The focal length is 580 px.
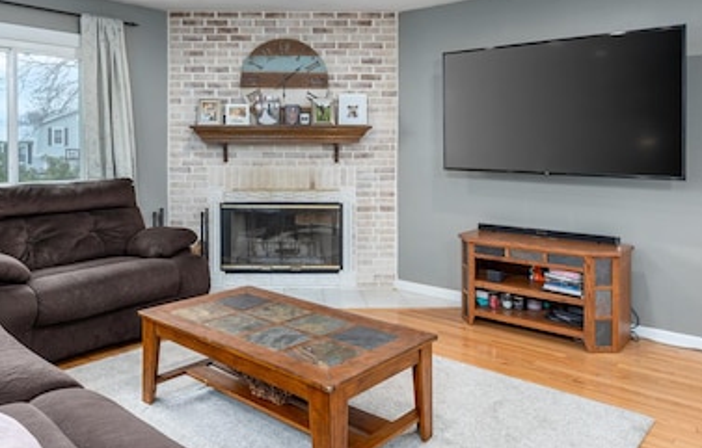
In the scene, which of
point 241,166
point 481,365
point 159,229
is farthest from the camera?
point 241,166

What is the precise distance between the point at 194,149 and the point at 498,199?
2558mm

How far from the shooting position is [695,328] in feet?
12.6

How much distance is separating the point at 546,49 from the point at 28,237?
3.66 meters

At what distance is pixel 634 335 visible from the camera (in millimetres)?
4013

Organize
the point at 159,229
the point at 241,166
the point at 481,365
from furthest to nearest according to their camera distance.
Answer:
1. the point at 241,166
2. the point at 159,229
3. the point at 481,365

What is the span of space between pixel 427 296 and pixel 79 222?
279cm

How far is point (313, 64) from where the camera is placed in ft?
16.0

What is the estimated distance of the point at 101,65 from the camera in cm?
430

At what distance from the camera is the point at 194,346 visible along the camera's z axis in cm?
246

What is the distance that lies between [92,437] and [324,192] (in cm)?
358

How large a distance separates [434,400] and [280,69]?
3.10 m

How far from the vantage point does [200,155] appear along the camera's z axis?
495 cm

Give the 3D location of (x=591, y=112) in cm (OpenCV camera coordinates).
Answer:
(153, -73, 386)

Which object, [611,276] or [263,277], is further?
[263,277]

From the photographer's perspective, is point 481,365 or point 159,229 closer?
point 481,365

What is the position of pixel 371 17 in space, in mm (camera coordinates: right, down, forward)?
(163, -1779, 4914)

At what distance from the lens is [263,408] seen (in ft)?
7.86

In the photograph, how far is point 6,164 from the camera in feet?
13.2

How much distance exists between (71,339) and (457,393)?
2131 millimetres

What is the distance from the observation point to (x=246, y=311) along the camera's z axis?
2.75 m

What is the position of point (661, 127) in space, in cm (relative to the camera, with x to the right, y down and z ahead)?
(183, -58, 360)

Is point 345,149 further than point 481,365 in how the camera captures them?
Yes
